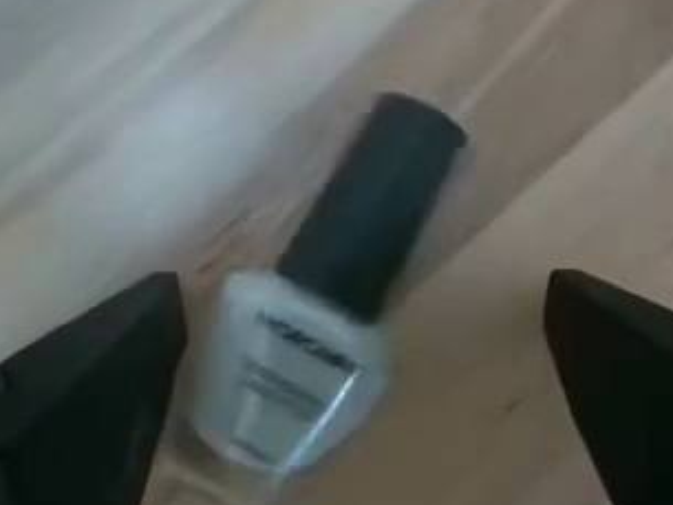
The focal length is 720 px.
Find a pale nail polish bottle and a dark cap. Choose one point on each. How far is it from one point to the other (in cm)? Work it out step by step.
Pale nail polish bottle: pixel (283, 389), depth ≈ 10.0 cm
Dark cap: pixel (371, 210), depth ≈ 10.9 cm
Gap across the image ≈ 2.8 cm
Depth gap = 10.9 − 10.0 = 0.9 cm
Total distance = √(gap across the image² + depth gap²) = √(2.8² + 0.9²) = 2.9 cm
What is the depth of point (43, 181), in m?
0.109
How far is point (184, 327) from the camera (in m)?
0.105
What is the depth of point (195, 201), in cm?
11.1
